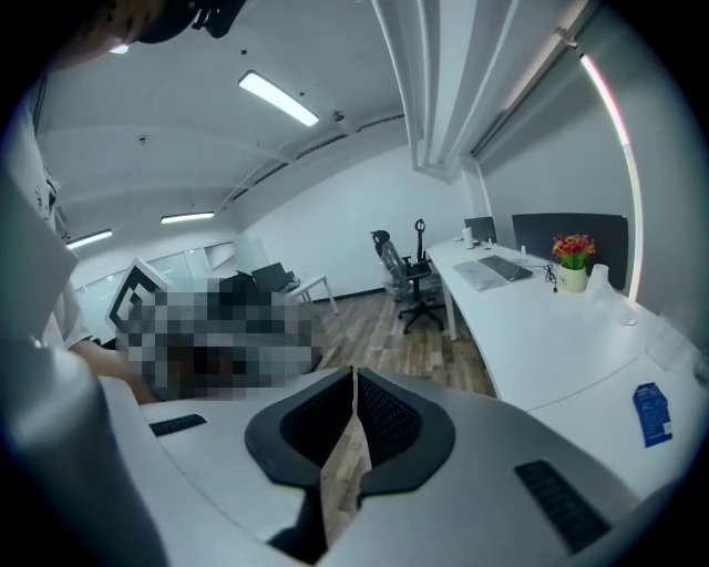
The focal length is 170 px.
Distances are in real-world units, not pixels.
The point at column 388, row 168 and the point at column 336, row 337 are 2.9 m apart.
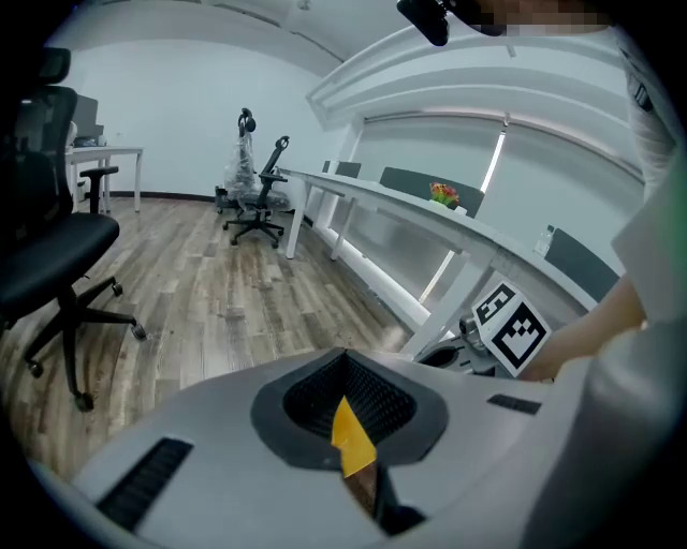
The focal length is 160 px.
The point at column 312, row 201 and the point at column 450, row 283 are 2.3 m apart.
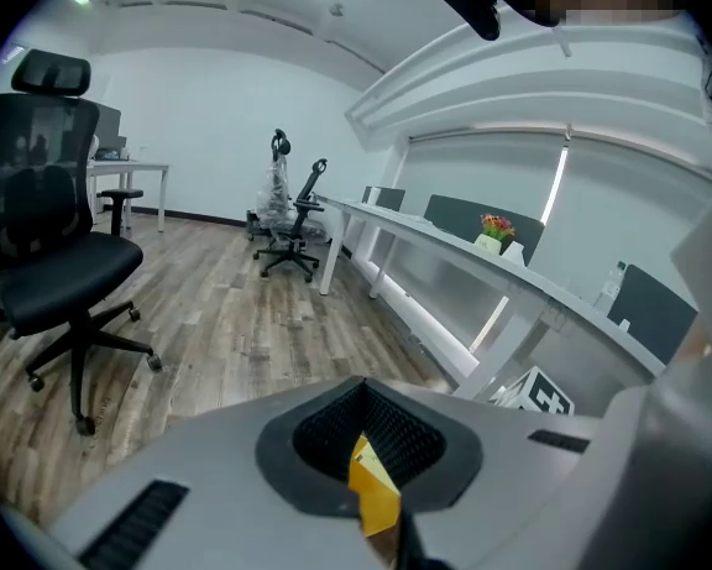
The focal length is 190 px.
The point at column 215, row 267 and the point at column 278, row 136 are 1.2 m apart.
